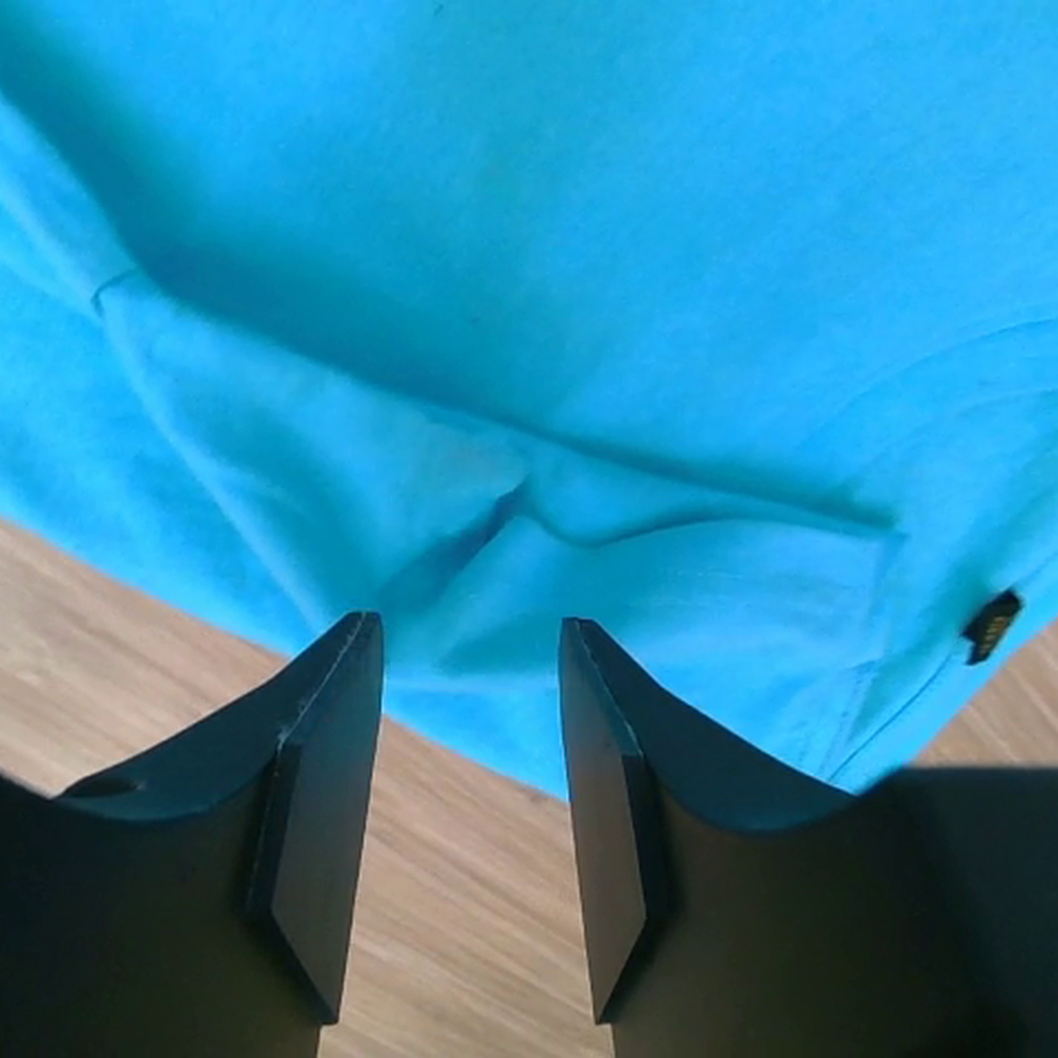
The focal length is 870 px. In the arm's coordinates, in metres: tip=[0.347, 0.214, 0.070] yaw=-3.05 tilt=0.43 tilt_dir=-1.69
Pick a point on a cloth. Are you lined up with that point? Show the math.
Cloth: pixel (739, 336)
Going straight down, the gripper lands at: (453, 545)
Gap right in the image ~ 0.062 m
Gap up in the image ~ 0.038 m
Image right, in the arm's axes = (cos(yaw), sin(yaw)) = (cos(-3.05), sin(-3.05)) = (-0.996, -0.091)
Image up, in the arm's axes = (-sin(yaw), cos(yaw)) = (0.091, -0.996)
Move = gap right * image right + gap up * image up = 0.062 * (-0.996, -0.091) + 0.038 * (0.091, -0.996) = (-0.058, -0.043) m
New position = tip + move = (0.347, 0.214) + (-0.058, -0.043) = (0.289, 0.171) m
Length of the move = sqrt((-0.058)**2 + (-0.043)**2) = 0.072 m
Lined up (within 0.02 m)? 0.072 >= 0.02, so no
